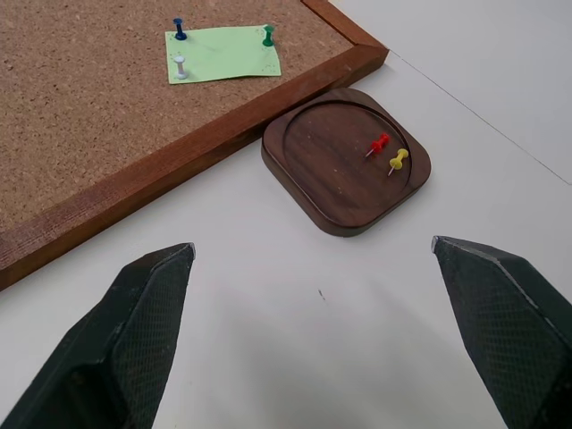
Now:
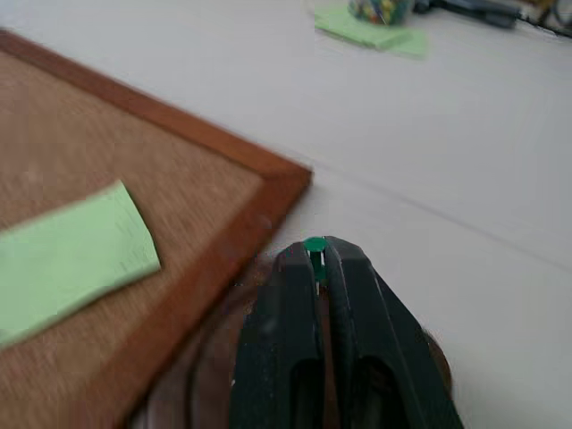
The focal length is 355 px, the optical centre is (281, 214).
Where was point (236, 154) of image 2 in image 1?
[341, 26]
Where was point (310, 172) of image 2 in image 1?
[388, 50]
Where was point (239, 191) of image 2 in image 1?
[337, 48]
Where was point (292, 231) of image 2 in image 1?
[362, 85]
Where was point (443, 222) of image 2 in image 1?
[468, 113]
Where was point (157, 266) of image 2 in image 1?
[279, 72]
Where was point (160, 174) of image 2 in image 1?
[289, 25]
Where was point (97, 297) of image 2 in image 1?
[244, 76]
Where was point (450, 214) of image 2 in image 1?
[475, 110]
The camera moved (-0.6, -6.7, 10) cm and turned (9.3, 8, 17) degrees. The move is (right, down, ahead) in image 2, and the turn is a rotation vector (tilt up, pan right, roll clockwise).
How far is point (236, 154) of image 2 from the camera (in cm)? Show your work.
Match in image 1: (341, 26)
Lens distortion: small
With the camera's turn undone = (341, 26) rotated by (-9.3, -8, -17) degrees = (244, 93)
Disparity in y = 93 - 154 = -61 px
Pixels from centre = 93 - 214 = -121 px
Depth = (focal length * move down - pixels from centre * move ahead) / disparity = (355 * (-6.7) - (-121) * 10) / (-61) = (-2378.5 - (-1210)) / (-61) = -1168.5 / (-61) = 19.2 cm
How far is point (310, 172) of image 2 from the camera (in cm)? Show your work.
Match in image 1: (388, 50)
Lens distortion: small
With the camera's turn undone = (388, 50) rotated by (-9.3, -8, -17) degrees = (292, 103)
Disparity in y = 103 - 172 = -69 px
Pixels from centre = 103 - 214 = -111 px
Depth = (focal length * move down - pixels from centre * move ahead) / disparity = (355 * (-6.7) - (-111) * 10) / (-69) = (-2378.5 - (-1110)) / (-69) = -1268.5 / (-69) = 18.4 cm
